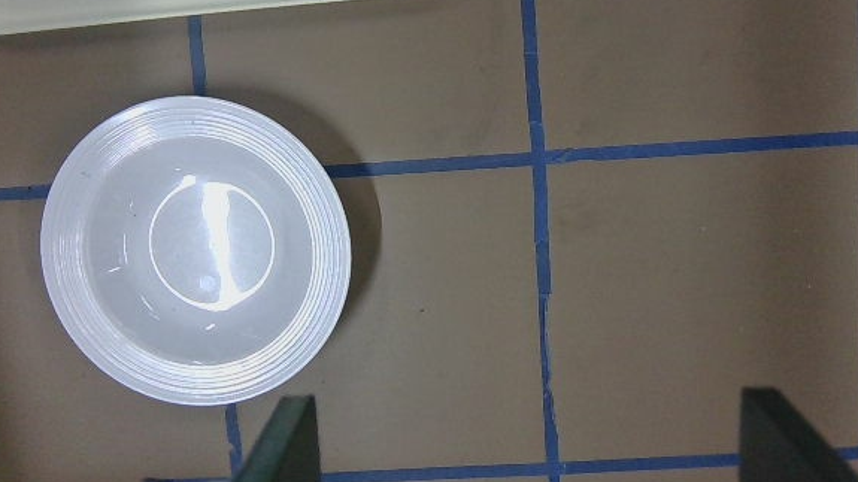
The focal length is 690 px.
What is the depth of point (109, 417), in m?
0.546
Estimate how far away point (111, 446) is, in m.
0.549
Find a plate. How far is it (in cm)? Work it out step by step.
Location: (196, 242)
Edge pixels: (41, 251), (349, 251)
Apparent size = 349 − 41 = 308 px
True size ≈ 22.1 cm
Distance from the camera = focal length × true size ÷ apparent size = 690 × 22.1 ÷ 308 = 49.5 cm
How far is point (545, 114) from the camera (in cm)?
50.6
